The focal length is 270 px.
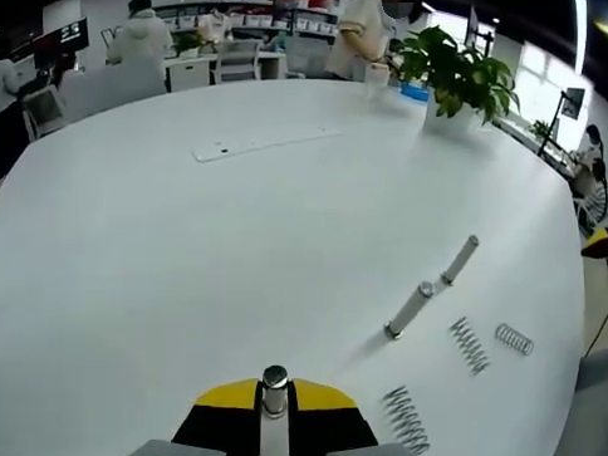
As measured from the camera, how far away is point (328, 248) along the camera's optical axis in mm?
256

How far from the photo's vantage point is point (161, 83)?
36.88 inches

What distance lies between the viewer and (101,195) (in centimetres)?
28.6

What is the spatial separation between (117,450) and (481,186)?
648 millimetres

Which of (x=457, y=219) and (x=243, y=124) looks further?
(x=243, y=124)

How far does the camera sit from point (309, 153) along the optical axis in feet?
1.359

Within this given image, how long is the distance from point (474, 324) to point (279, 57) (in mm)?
3060

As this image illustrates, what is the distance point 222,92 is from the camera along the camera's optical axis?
0.745 metres

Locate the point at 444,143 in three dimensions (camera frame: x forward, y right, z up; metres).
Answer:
(0.619, 0.377, 0.234)

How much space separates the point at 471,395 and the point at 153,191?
403 mm

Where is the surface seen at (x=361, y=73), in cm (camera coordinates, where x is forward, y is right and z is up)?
(131.5, 34.0, 89.0)

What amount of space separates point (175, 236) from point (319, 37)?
5831mm

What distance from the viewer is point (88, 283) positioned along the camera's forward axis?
183 millimetres

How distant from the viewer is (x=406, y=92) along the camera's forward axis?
3.947 ft

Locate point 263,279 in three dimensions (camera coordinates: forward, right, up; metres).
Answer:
(0.217, -0.034, -0.043)

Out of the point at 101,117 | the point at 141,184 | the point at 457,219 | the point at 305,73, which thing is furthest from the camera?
the point at 305,73

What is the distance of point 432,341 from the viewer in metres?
0.189

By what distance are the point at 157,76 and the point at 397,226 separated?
46.76 inches

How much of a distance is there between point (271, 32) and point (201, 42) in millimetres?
2323

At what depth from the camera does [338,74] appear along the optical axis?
1.385 m

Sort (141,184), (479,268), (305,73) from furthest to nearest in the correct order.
(305,73)
(141,184)
(479,268)

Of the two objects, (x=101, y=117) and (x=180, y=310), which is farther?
(x=101, y=117)

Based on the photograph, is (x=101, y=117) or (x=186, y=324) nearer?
(x=186, y=324)
